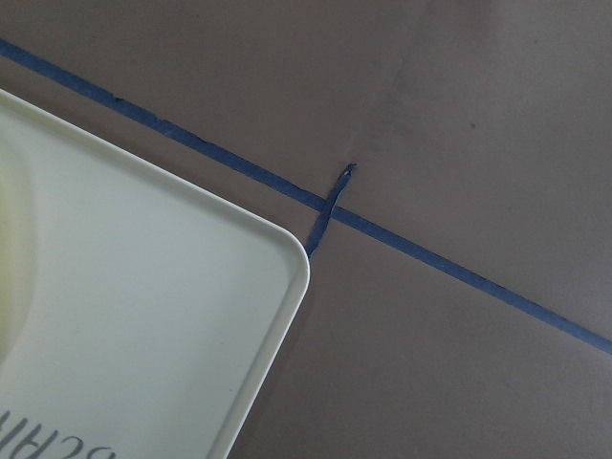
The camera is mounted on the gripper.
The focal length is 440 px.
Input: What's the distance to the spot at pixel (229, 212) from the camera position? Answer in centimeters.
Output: About 31.0cm from the camera.
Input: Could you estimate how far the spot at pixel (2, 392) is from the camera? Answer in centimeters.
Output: Somewhere near 28.2cm.
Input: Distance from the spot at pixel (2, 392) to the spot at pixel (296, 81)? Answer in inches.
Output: I'd say 11.3in.
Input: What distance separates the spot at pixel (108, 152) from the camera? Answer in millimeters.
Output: Its depth is about 295mm.
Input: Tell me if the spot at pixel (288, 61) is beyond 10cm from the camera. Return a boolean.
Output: True
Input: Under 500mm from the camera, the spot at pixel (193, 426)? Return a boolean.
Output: True
